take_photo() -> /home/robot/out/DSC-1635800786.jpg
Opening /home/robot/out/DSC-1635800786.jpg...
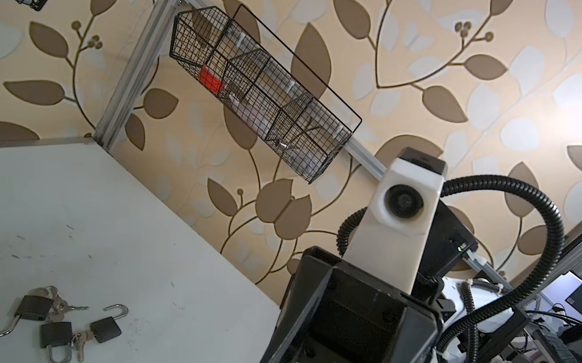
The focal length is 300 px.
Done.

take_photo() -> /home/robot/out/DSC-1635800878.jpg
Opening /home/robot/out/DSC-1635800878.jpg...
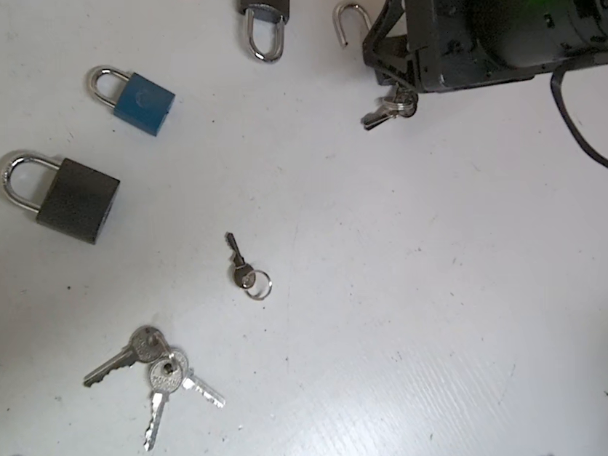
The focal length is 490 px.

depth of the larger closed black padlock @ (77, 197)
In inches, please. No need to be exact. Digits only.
9

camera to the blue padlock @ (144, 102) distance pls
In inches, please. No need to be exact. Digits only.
10

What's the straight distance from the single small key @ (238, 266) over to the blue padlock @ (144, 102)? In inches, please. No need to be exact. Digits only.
4

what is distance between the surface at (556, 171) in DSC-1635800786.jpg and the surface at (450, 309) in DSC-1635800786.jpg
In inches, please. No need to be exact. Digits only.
21

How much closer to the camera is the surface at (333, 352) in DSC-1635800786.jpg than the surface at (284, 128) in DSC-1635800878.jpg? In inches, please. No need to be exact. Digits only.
4

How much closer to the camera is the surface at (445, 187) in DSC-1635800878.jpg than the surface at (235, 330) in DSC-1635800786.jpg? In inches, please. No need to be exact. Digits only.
11

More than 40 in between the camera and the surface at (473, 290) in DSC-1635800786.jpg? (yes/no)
no

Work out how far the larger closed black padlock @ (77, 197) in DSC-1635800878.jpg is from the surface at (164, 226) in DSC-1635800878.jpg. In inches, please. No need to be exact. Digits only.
2

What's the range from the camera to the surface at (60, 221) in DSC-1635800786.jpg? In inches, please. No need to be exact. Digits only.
23

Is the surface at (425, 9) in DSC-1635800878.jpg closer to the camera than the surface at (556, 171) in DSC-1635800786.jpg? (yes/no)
yes

